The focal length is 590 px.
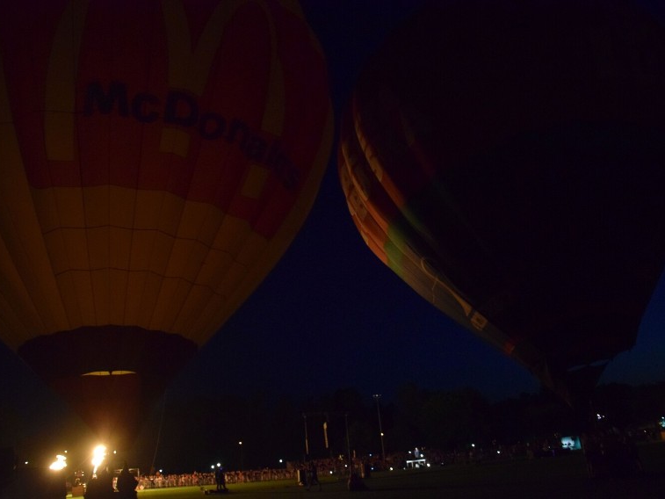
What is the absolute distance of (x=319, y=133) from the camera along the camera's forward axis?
9.98 m

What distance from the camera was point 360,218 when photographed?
12942mm

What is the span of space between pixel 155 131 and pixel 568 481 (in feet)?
27.8

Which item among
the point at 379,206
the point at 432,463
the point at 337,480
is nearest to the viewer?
the point at 379,206

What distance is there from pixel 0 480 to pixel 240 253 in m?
4.39

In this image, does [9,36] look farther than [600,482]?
No

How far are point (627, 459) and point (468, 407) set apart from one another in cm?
4547

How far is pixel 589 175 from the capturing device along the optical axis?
9.05m

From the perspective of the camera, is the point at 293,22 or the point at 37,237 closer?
the point at 37,237

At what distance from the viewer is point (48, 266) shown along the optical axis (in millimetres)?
7722

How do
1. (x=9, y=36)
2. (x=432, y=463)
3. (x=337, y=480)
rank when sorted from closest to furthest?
(x=9, y=36)
(x=337, y=480)
(x=432, y=463)

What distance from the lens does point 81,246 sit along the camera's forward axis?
7651mm

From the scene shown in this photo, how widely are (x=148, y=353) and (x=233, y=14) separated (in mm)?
4921

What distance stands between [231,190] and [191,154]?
32.8 inches

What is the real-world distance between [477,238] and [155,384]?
549 cm

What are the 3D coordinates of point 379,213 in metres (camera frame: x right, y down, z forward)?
(0.92, -0.70, 11.67)

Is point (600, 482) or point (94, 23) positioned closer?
point (94, 23)

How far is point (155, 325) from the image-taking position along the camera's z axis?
804 centimetres

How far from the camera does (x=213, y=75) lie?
26.7ft

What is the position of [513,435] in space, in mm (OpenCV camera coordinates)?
(17752, 18232, 58161)

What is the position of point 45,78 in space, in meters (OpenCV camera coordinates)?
(-3.57, -2.13, 7.27)

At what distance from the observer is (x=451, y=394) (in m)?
54.8

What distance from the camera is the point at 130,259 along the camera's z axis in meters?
7.86
